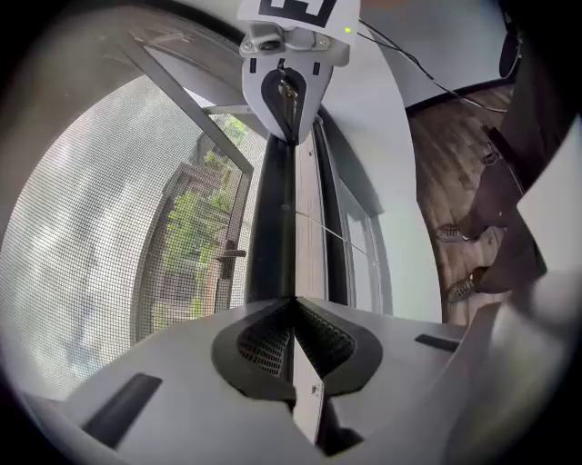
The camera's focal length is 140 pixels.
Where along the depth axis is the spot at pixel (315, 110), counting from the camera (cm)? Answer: 11.5cm.
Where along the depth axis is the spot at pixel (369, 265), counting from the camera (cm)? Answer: 85.4cm.
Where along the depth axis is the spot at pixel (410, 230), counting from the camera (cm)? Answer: 78.3cm.
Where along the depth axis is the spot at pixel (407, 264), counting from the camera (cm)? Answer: 73.4cm.
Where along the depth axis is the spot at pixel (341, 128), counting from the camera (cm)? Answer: 40.6cm.
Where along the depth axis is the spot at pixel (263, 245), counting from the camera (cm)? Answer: 11.8cm.
